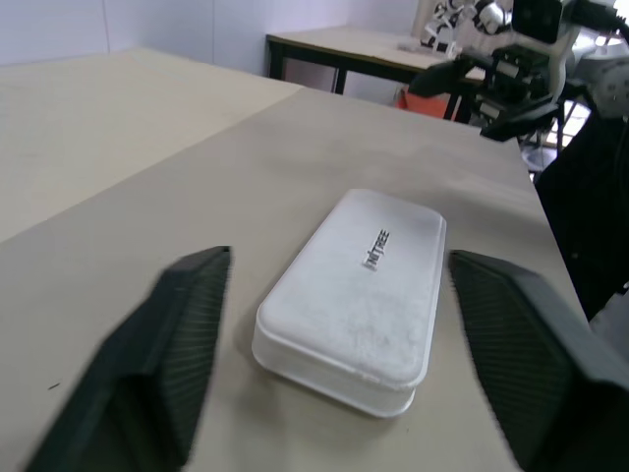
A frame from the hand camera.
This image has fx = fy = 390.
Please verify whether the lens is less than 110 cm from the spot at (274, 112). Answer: yes
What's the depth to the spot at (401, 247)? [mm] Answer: approximately 268 mm
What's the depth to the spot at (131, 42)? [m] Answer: approximately 0.753 m
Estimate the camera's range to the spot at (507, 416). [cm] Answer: approximately 7.3 cm
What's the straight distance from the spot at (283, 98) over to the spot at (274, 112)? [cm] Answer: approximately 9.5 cm
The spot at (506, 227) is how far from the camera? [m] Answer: approximately 0.368 m
